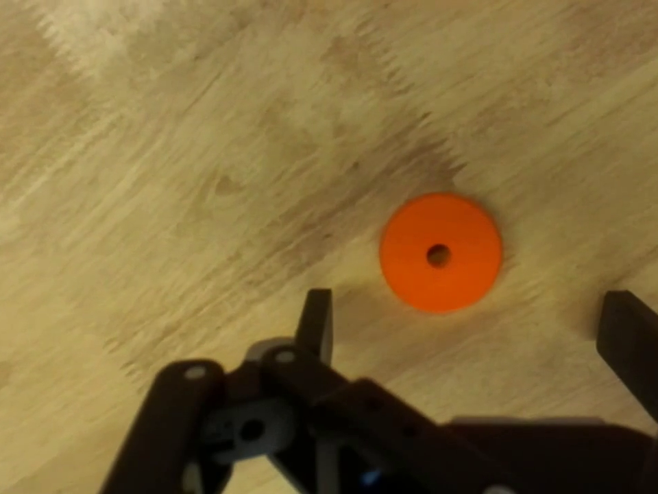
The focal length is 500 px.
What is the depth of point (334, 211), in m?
0.162
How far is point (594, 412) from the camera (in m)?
0.170
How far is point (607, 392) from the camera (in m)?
0.168
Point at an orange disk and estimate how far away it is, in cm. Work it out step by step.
Pixel: (441, 251)
Endpoints: (380, 252), (502, 252)
Span in the image = 502 − 380 = 122 px
True span ≈ 3.7 cm
Distance = focal length × true span / span in the image = 500 × 3.7 / 122 = 15.2 cm
